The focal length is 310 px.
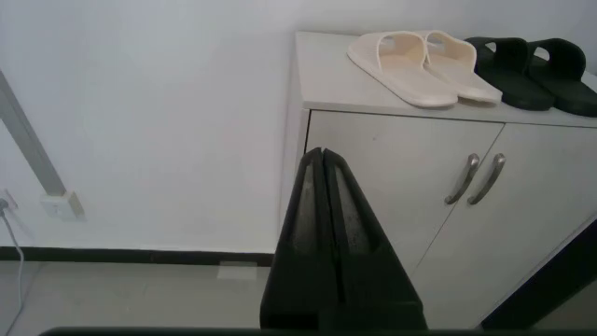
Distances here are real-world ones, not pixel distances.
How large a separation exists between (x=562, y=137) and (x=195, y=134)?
0.71 m

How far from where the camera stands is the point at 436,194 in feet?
1.58

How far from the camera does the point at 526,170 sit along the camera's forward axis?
1.524 ft

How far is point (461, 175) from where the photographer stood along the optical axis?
457 mm

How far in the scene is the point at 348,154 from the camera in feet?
1.35

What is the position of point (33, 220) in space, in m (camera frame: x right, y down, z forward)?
(-0.783, 0.147, 0.888)

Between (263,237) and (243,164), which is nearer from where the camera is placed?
(243,164)

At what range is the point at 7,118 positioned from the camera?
0.66 m

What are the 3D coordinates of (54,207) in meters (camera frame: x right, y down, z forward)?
(-0.663, 0.100, 0.820)

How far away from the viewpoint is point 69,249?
3.161ft

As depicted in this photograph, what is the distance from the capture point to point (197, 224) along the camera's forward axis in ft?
3.07

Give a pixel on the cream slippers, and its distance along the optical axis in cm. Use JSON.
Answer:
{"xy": [424, 64], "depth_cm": 45.9}

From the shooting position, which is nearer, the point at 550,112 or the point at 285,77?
the point at 550,112

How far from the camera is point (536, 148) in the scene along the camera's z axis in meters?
0.44

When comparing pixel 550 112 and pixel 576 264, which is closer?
pixel 550 112

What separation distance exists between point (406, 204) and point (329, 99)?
0.778ft

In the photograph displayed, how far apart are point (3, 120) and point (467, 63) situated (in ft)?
3.12

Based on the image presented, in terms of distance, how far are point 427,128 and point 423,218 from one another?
0.634ft
